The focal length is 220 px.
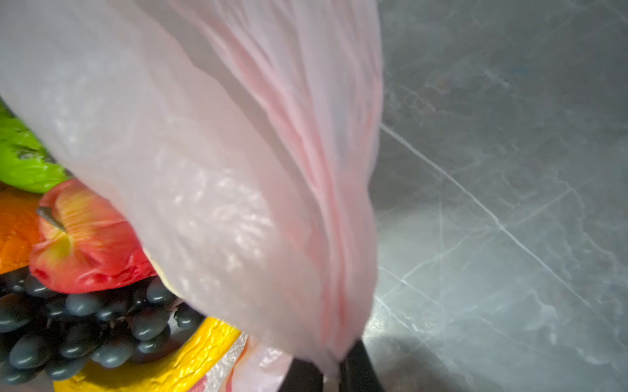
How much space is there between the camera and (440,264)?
0.508 feet

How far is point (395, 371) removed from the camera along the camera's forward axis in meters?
0.16

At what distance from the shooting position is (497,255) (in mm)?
151

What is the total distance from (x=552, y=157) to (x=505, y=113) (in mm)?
41

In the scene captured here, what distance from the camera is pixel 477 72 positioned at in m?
0.15

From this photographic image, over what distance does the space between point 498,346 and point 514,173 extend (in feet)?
0.37

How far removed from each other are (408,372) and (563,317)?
0.11m

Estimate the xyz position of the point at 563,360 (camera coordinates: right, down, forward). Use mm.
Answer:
(160, 111, 150)

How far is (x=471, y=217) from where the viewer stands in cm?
15.2

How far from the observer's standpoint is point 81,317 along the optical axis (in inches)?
5.17

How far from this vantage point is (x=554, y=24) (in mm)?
143

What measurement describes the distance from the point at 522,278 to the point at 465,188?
0.07 m

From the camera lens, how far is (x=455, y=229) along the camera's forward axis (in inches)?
6.02

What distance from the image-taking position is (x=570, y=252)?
14.7cm

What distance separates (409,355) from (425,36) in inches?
8.34

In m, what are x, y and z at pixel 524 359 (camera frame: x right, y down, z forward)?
(0.136, 0.111, 0.152)

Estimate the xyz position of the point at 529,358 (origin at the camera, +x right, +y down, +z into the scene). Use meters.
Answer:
(0.138, 0.111, 0.152)

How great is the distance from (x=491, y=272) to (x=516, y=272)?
0.02 meters
